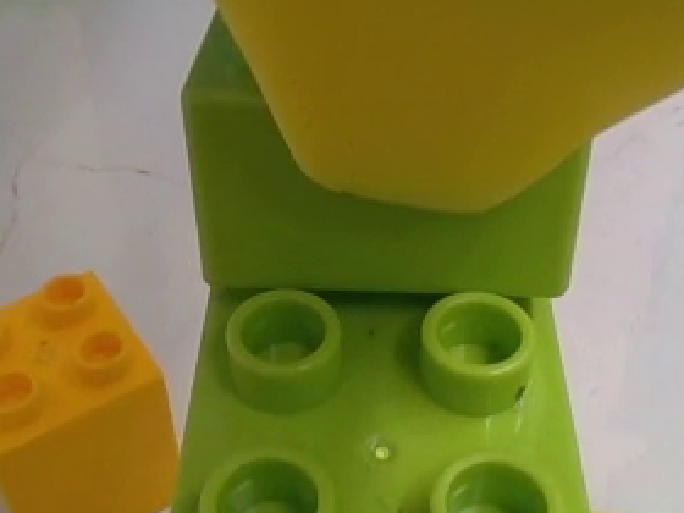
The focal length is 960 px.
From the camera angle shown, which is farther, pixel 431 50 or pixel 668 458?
pixel 668 458

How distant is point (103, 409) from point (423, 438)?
0.329ft

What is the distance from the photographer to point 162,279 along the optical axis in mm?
239

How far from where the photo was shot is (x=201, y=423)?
0.259 ft

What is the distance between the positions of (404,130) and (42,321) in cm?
13.0

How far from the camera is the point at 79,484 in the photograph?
0.17m

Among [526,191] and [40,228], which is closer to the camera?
[526,191]

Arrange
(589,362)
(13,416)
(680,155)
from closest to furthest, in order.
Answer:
1. (13,416)
2. (589,362)
3. (680,155)

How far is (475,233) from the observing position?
0.267 feet

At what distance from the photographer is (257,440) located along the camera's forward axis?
0.254 ft

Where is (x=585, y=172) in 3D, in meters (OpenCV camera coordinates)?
(0.020, -0.007, 0.078)

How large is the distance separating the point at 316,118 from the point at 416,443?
29 millimetres

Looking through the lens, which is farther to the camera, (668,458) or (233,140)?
(668,458)

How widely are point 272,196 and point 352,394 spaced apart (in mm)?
18

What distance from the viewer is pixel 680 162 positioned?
0.894 ft

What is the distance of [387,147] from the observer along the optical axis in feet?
0.21

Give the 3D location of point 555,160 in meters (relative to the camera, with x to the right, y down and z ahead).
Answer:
(0.015, -0.007, 0.066)

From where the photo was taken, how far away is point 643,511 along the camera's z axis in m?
0.19

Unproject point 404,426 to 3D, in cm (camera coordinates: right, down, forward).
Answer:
(0.5, 1.4, 7.8)

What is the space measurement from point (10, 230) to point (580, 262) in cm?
14.7

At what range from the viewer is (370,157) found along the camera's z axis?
2.65 inches

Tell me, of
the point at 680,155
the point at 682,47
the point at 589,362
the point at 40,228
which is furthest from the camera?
the point at 680,155
